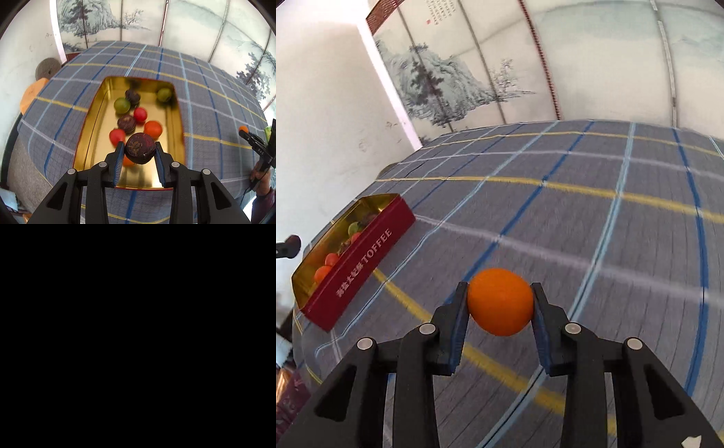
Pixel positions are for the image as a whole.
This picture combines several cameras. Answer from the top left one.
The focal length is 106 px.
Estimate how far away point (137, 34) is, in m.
0.814
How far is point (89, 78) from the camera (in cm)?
31.5
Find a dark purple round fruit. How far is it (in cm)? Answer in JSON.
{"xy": [139, 148], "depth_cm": 10.5}
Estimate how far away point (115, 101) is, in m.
0.225
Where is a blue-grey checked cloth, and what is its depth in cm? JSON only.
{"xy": [198, 96], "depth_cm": 30.4}
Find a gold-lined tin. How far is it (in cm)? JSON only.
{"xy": [96, 120], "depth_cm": 22.5}
